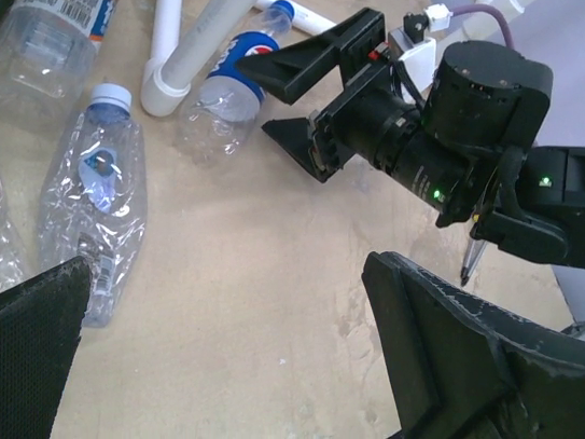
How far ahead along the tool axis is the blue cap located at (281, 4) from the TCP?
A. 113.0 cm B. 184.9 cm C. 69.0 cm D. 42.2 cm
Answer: D
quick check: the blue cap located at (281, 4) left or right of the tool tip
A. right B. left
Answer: A
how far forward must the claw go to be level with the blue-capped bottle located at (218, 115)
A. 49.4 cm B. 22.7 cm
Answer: B
